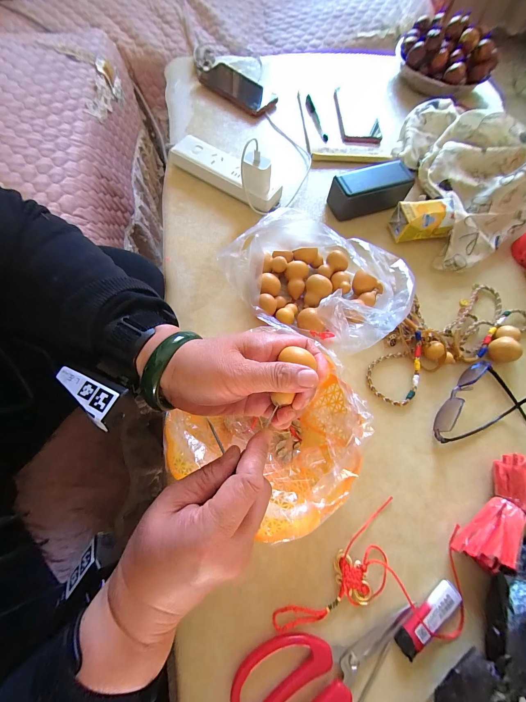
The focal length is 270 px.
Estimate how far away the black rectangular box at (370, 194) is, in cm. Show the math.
Edge pixels: (326, 201), (414, 178)
Actual size ~ 15.5 cm
Size in the image = sqrt((414 - 326)**2 + (201 - 178)**2) = 91 px
Depth = focal length * actual size / size in the image = 270 * 15.5 / 91 = 46.0 cm
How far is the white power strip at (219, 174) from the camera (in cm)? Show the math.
Edge pixels: (174, 146), (279, 202)
Actual size ~ 20.3 cm
Size in the image = sqrt((279 - 174)**2 + (202 - 146)**2) = 119 px
Depth = focal length * actual size / size in the image = 270 * 20.3 / 119 = 46.1 cm
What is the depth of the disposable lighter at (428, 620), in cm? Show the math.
Edge pixels: (456, 588), (399, 649)
Actual size ~ 8.3 cm
Size in the image = sqrt((456 - 399)**2 + (649 - 588)**2) = 83 px
Depth = focal length * actual size / size in the image = 270 * 8.3 / 83 = 27.0 cm
